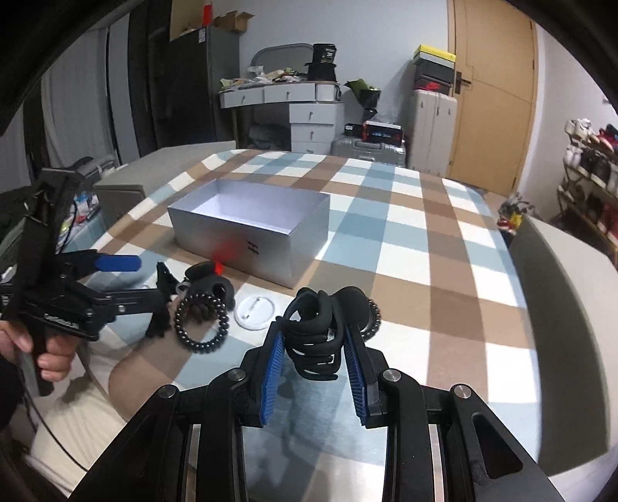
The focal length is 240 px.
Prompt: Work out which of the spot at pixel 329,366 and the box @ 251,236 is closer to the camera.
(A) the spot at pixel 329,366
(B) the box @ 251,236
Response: A

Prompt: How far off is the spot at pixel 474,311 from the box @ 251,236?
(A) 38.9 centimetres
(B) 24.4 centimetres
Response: B

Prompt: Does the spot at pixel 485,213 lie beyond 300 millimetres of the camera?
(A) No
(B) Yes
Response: B

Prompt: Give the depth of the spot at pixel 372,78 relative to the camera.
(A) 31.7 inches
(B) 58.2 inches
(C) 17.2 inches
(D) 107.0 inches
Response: B

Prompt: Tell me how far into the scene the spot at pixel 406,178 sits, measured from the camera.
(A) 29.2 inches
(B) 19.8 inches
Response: B

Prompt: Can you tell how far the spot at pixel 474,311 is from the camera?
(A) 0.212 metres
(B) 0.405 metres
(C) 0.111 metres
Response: A

